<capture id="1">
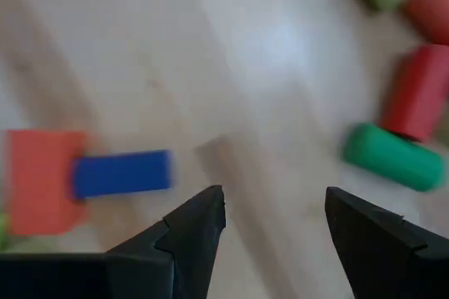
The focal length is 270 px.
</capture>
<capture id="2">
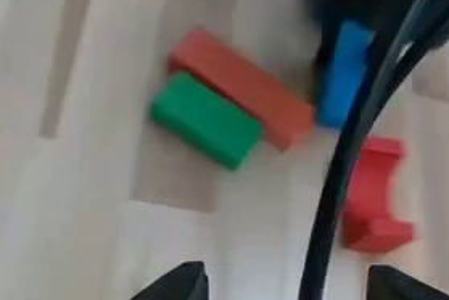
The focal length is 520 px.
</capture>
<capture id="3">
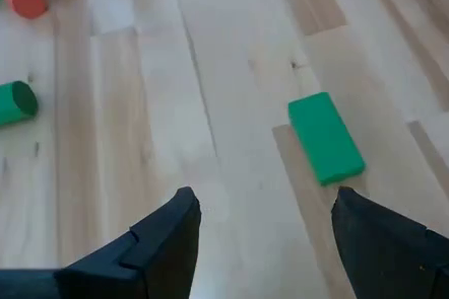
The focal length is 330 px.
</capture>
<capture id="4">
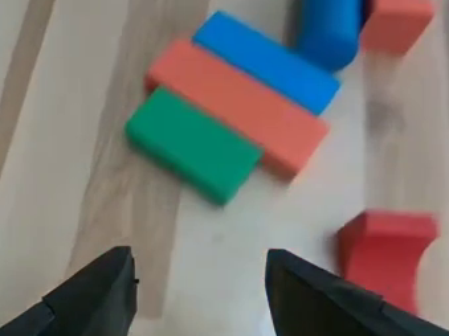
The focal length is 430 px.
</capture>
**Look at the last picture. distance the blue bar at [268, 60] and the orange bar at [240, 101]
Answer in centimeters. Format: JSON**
{"answer_cm": 2.8}

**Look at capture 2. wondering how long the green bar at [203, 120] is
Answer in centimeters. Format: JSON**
{"answer_cm": 6.0}

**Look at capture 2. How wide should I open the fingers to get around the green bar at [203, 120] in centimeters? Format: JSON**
{"answer_cm": 3.4}

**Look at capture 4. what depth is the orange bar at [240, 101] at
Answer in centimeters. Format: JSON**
{"answer_cm": 20.7}

